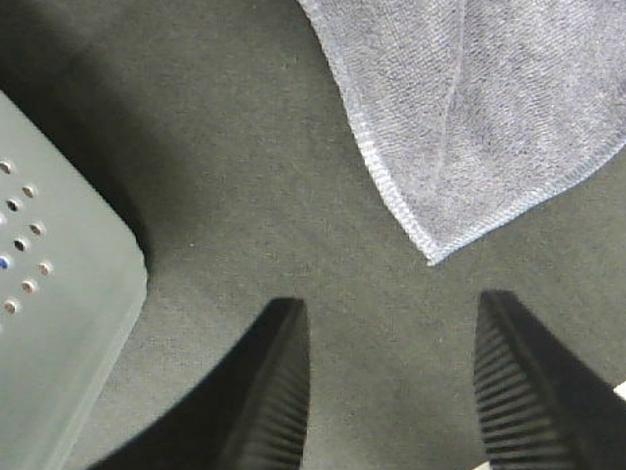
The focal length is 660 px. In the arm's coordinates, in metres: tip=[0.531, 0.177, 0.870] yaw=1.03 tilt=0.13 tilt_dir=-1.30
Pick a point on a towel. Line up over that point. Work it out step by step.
Towel: pixel (524, 37)
Spot straight below the gripper: (412, 93)
Gap right in the picture: about 0.038 m
Gap up in the picture: about 0.022 m
Picture right, in the arm's axes = (cos(yaw), sin(yaw)) = (cos(1.03), sin(1.03)) = (0.515, 0.857)
Picture up, in the arm's axes = (-sin(yaw), cos(yaw)) = (-0.857, 0.515)
Move = gap right * picture right + gap up * picture up = 0.038 * (0.515, 0.857) + 0.022 * (-0.857, 0.515) = (0.001, 0.044) m
Goal = tip + move = (0.531, 0.177) + (0.001, 0.044) = (0.532, 0.221) m
Distance to move = sqrt(0.001^2 + 0.044^2) = 0.044 m
Already lined up (within 0.02 m)? 0.044 >= 0.02, so no
